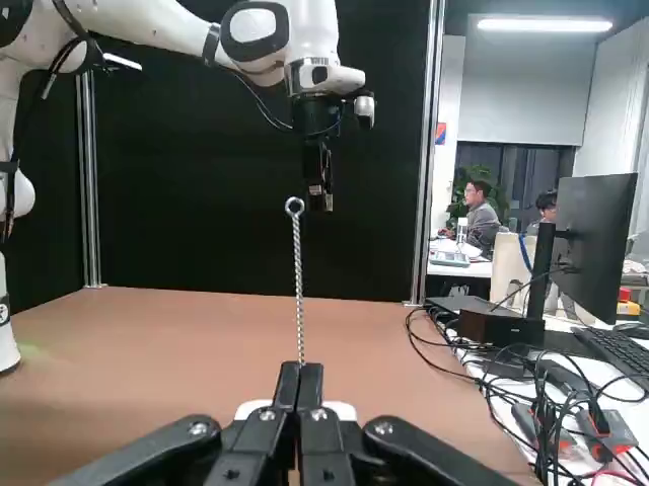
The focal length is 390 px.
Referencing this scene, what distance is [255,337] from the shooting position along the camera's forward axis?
3.287 ft

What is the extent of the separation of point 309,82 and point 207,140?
825 mm

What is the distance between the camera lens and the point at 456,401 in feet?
2.43

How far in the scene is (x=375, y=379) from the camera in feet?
2.66

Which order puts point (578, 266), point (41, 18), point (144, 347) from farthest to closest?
point (578, 266)
point (144, 347)
point (41, 18)

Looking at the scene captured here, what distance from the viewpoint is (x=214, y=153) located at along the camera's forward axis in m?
1.31

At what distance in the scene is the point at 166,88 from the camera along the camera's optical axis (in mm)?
1289

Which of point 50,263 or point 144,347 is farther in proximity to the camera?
point 50,263

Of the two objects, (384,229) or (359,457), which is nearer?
(359,457)

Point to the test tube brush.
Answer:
[297,284]

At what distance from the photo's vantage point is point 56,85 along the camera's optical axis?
116.7 centimetres

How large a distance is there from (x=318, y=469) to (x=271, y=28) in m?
0.65

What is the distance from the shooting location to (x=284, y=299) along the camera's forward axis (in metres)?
1.36

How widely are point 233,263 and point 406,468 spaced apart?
4.340 ft

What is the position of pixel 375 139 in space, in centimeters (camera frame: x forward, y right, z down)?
(128.7, 16.3, -34.7)

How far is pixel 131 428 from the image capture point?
0.61 meters

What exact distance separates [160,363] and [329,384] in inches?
14.21

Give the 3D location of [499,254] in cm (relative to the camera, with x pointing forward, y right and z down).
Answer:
(150.7, 66.8, 3.8)
